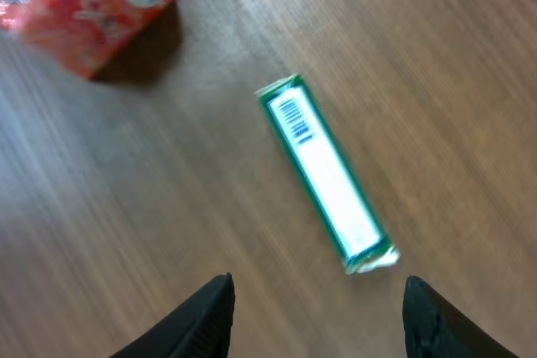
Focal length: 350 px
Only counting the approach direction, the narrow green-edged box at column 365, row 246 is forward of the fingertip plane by 5.7 cm.
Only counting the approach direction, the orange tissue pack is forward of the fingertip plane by 10.1 cm.
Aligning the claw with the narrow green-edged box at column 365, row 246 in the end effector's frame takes 2.1 cm to the right and 2.8 cm down.
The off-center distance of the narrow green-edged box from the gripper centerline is 2.1 cm to the right.
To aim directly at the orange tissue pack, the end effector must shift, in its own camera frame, up.
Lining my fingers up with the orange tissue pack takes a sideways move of 11.3 cm to the left.
